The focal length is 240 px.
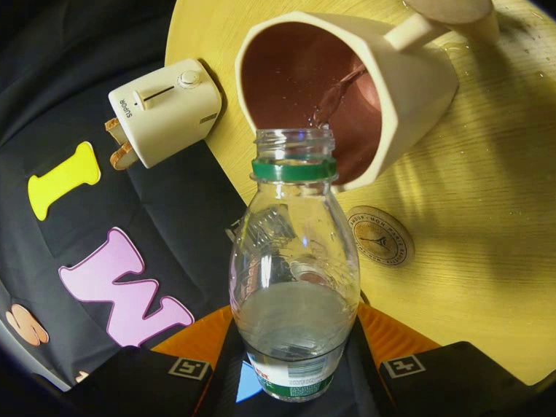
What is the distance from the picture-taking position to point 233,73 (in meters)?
0.284

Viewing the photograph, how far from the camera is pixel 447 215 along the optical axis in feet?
0.533

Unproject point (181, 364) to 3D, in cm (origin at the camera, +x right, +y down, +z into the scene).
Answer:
(-3.9, 6.9, 6.7)

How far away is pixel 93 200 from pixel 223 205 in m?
0.410

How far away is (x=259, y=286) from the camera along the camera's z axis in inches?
3.55

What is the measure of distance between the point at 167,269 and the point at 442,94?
0.663 meters

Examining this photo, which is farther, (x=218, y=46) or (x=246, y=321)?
(x=218, y=46)

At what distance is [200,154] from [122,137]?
0.966 feet

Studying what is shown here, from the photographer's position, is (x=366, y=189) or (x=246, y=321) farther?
(x=366, y=189)

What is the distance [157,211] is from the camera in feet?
1.934

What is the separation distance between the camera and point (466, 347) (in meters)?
0.057

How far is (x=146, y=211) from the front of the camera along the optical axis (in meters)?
0.582

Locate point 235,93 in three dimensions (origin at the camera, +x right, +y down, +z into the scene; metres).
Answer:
(-0.067, -0.197, 0.318)

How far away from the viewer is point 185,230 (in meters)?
0.601

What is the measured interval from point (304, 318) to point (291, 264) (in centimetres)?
2.9

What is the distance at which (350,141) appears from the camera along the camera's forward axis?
12.8cm

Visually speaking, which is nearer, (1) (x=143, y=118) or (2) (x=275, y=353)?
(2) (x=275, y=353)

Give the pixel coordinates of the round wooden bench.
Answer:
(525, 177)
